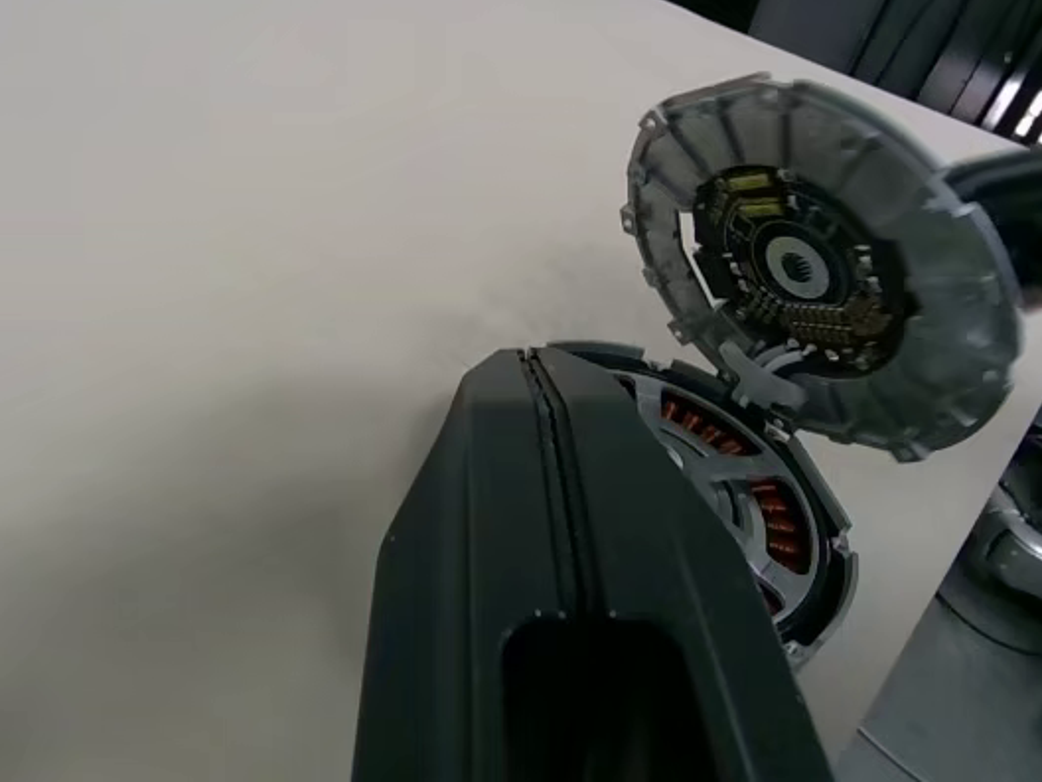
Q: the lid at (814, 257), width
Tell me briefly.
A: It's about 8 centimetres across.
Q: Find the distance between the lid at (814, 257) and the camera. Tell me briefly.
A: The lid at (814, 257) sits about 14 centimetres away.
